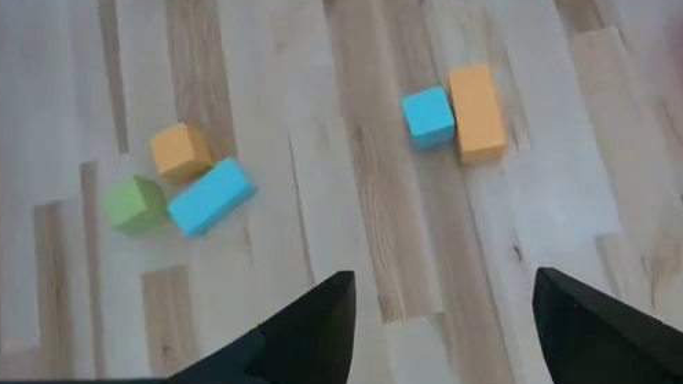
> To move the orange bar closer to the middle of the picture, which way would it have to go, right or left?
left
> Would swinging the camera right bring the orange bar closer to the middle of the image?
yes
